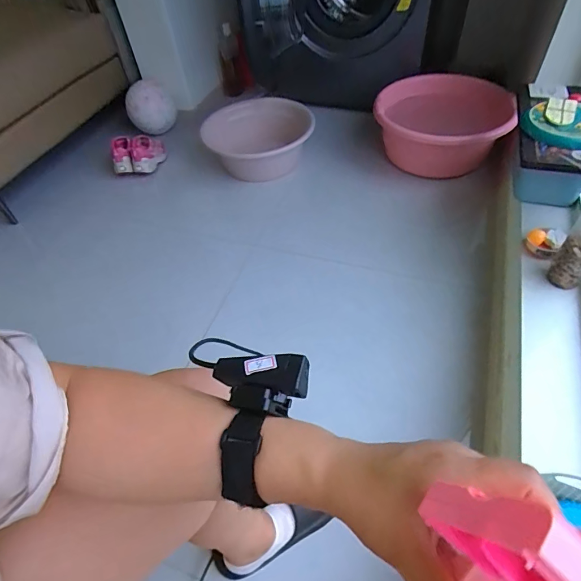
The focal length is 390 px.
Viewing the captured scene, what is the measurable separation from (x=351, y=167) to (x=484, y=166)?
45.4cm

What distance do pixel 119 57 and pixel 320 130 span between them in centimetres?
79.1

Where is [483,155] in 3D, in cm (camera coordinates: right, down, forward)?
(65.1, -45.5, 131.3)

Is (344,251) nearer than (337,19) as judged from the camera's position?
Yes

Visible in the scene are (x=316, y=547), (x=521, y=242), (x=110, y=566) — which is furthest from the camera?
(x=521, y=242)

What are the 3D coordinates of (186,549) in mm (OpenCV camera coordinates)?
(-185, 460, 692)

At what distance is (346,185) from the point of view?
1418 mm

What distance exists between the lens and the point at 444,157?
1.309 metres

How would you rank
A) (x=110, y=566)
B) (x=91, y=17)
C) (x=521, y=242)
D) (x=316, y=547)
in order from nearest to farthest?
1. (x=110, y=566)
2. (x=316, y=547)
3. (x=521, y=242)
4. (x=91, y=17)

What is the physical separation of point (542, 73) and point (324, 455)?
1442 millimetres

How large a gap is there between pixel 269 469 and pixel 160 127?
163.8cm

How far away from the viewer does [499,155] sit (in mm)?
1307

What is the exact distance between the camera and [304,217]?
1372 millimetres

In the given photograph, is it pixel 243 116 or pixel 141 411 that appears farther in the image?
pixel 243 116

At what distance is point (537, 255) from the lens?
2.853 ft

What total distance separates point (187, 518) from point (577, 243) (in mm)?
822

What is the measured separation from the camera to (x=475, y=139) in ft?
4.134

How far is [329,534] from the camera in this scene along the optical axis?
70.6cm

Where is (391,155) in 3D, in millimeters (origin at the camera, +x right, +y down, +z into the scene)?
(354, -474, 1369)

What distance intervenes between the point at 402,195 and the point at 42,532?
135.9cm

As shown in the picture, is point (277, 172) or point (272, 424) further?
point (277, 172)

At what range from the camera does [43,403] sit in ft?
0.849

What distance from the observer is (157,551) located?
369 millimetres
